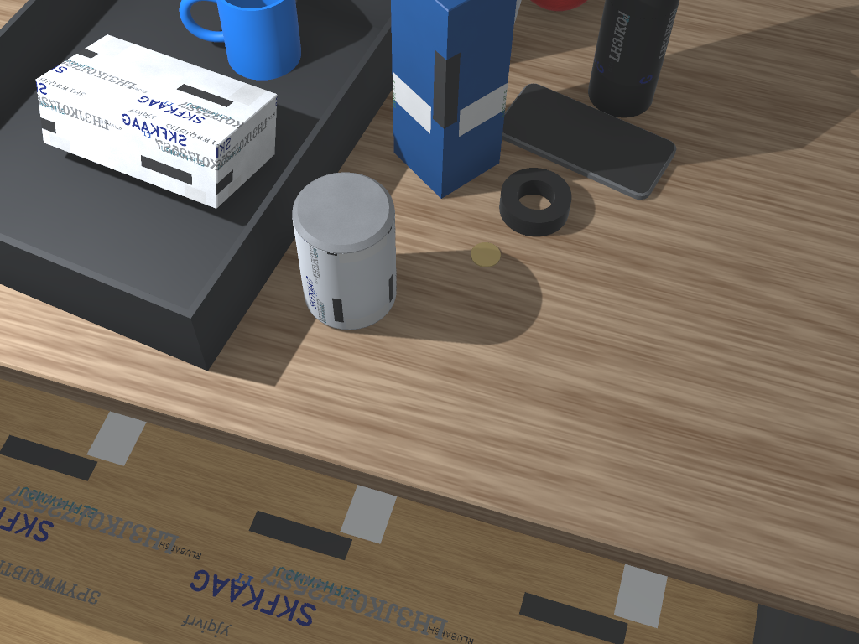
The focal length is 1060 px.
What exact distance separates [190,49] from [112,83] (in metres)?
0.147

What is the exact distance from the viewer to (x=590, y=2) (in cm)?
104.6

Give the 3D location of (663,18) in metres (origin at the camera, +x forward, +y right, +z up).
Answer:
(0.870, 0.191, 0.249)

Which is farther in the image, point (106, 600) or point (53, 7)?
point (106, 600)

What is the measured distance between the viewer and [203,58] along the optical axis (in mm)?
992

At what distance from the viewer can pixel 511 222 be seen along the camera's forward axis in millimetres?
887

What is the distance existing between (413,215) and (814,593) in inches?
16.82

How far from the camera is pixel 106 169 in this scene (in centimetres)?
91.8

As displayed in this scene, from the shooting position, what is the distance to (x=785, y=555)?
2.436ft

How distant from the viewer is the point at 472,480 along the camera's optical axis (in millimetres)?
770

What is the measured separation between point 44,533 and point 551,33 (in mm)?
964

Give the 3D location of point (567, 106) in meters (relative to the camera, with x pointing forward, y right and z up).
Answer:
(0.958, 0.125, 0.194)

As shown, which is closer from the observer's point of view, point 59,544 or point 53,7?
point 53,7

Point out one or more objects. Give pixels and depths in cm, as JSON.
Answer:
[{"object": "box", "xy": [158, 119], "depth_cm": 83.8}]

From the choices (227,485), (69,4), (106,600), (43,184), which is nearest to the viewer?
(43,184)

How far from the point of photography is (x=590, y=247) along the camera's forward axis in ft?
2.900

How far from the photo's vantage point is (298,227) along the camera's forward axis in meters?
0.756

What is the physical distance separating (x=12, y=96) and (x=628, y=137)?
548mm
